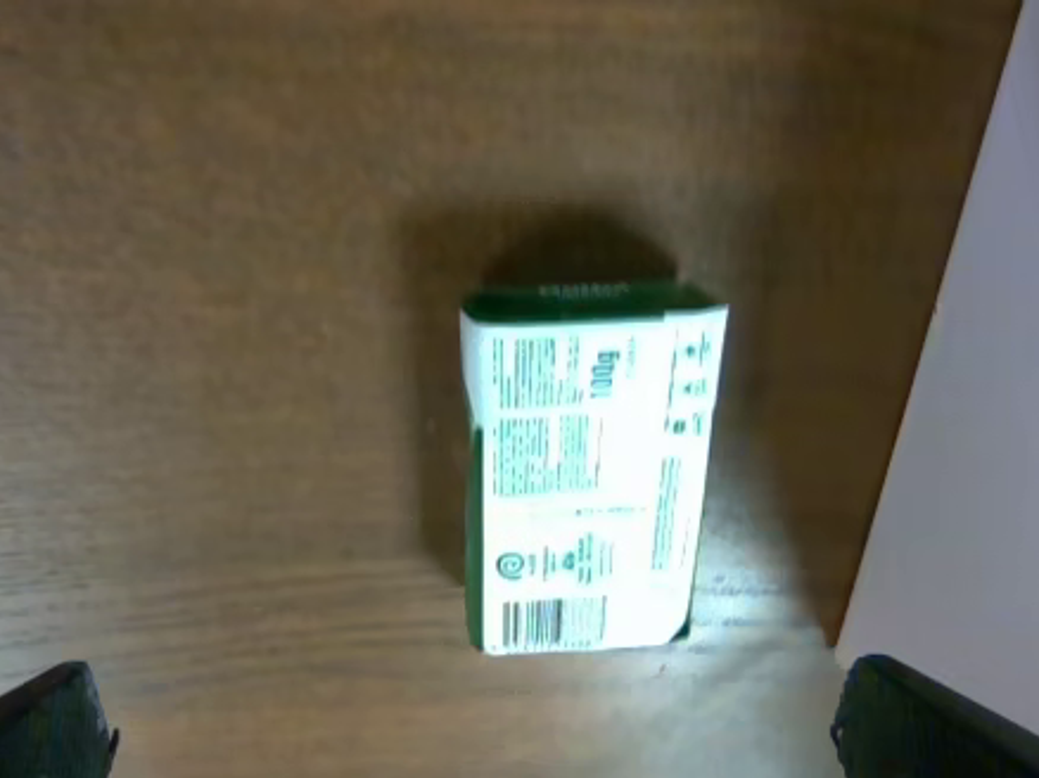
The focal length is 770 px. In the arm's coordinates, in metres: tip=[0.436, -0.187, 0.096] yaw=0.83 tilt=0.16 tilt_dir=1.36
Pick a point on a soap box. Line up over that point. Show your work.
Soap box: at (591, 356)
Where the gripper would land: (419, 411)
Offset right in the picture: about 0.034 m
Offset up in the picture: about 0.022 m
Picture right, in the arm's axes = (cos(yaw), sin(yaw)) = (cos(0.83), sin(0.83)) = (0.675, 0.738)
Picture up, in the arm's axes = (-sin(yaw), cos(yaw)) = (-0.738, 0.675)
Move = offset right * picture right + offset up * picture up = 0.034 * (0.675, 0.738) + 0.022 * (-0.738, 0.675) = (0.007, 0.040) m
Target = tip + move = (0.436, -0.187) + (0.007, 0.040) = (0.443, -0.147) m
Distance to move = sqrt(0.007^2 + 0.040^2) = 0.041 m
Lined up to begin with (within 0.02 m)? 0.041 >= 0.02, so no
